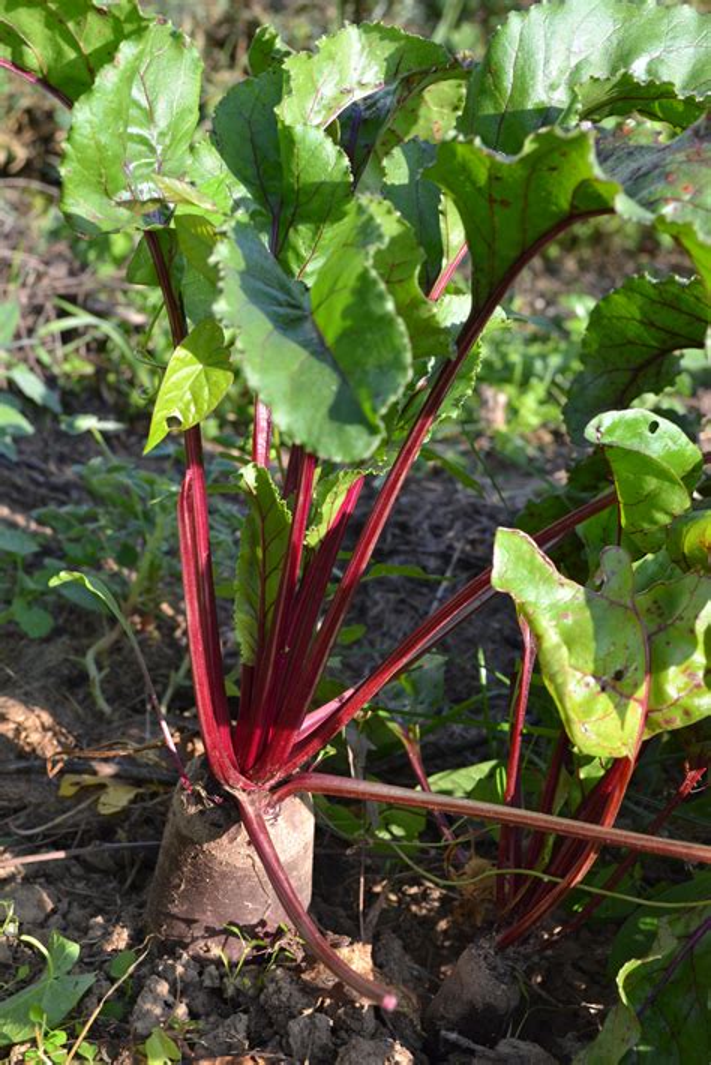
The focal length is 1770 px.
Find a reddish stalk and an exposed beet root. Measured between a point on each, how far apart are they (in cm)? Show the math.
Reddish stalk: at (200, 572), depth ≈ 75.3 cm
Exposed beet root: at (222, 870), depth ≈ 75.6 cm
Difference across the image ≈ 12.8 cm
Depth difference = 75.6 - 75.3 = 0.3 cm
Straight-line distance = √(difference across the image² + depth difference²) = √(12.8² + 0.3²) = 12.8 cm
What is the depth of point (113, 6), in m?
0.705
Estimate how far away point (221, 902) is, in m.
0.763
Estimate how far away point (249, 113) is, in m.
0.736
